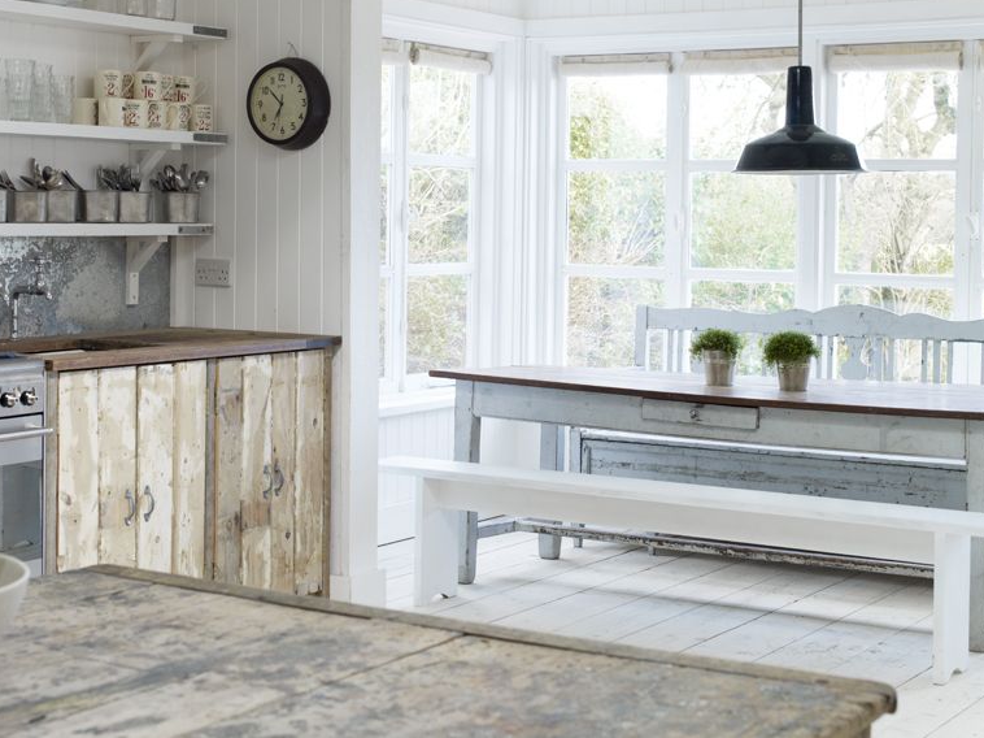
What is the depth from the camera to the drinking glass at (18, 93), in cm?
495.3
